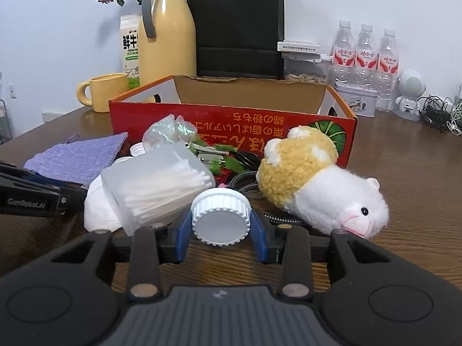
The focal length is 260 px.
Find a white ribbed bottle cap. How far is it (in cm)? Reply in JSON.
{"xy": [219, 211], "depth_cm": 13.7}
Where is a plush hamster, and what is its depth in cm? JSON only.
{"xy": [298, 175], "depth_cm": 18.8}
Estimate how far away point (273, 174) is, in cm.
19.9
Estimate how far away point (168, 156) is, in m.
0.230
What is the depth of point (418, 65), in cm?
53.2
